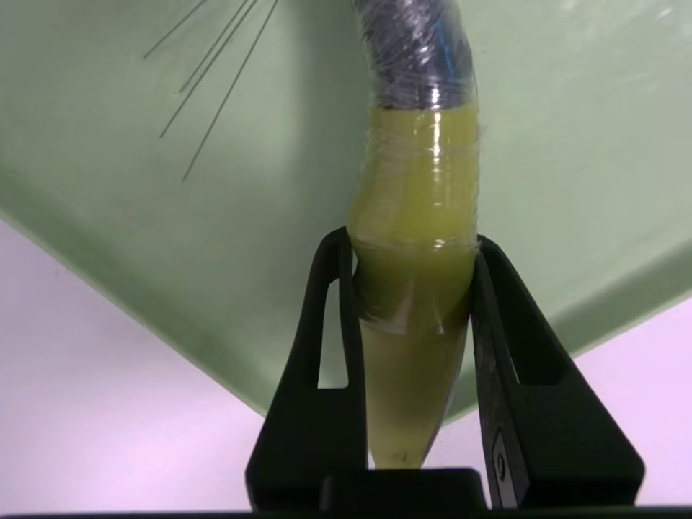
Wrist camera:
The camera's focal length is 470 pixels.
How big is the depth gap between pixel x=250, y=122 and pixel x=255, y=488, in millimeters?
53 mm.
Out of pixel x=146, y=271 and pixel x=448, y=379, which one is the farther away?
Pixel x=146, y=271.
Depth to pixel x=533, y=236, please. I need it in millimeters.
129 mm.
What's the depth to pixel x=239, y=246, in millimeters?
137 mm.
